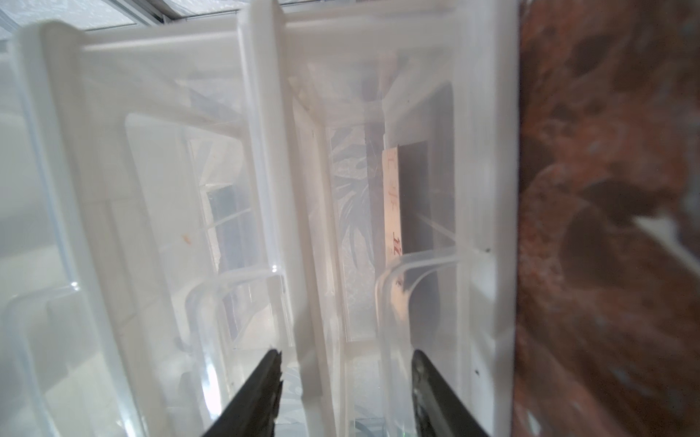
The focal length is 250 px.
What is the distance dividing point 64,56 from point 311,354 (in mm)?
113

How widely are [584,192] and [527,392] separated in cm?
6.3

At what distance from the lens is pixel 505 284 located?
0.080 meters

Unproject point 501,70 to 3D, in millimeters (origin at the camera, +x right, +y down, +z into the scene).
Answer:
(45, -40, 70)

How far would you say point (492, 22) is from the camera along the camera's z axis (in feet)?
0.226

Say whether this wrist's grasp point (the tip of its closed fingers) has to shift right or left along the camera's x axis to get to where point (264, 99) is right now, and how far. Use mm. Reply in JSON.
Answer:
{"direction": "left", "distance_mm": 23}

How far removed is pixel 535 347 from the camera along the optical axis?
0.238ft

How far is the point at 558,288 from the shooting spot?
62 millimetres

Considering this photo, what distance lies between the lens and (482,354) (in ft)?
0.301

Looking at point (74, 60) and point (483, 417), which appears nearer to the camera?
point (74, 60)

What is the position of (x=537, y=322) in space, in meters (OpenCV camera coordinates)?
(0.056, 0.027, 0.071)

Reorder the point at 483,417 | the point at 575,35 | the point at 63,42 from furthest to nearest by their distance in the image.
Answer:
the point at 483,417, the point at 63,42, the point at 575,35

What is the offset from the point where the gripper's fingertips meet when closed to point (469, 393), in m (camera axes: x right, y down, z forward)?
(0.052, 0.017, 0.007)

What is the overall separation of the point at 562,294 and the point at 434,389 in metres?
0.042

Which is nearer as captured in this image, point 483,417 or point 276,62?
point 276,62

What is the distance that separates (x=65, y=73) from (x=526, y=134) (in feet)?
0.446

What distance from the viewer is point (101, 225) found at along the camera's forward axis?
84mm

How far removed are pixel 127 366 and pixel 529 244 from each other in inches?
5.50

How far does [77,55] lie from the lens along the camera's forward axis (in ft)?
0.245

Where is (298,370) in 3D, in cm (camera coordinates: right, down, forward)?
(-1.6, 5.0, 8.8)

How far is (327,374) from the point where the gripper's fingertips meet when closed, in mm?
12

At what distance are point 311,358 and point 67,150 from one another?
3.81 inches

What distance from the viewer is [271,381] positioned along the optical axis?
8.3 centimetres

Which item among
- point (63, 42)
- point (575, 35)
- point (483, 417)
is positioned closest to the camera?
point (575, 35)

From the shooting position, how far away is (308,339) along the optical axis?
80mm

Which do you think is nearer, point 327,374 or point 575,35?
point 575,35

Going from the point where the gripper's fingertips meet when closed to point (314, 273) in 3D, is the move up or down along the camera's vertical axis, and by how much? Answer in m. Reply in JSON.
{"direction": "up", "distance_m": 0.034}
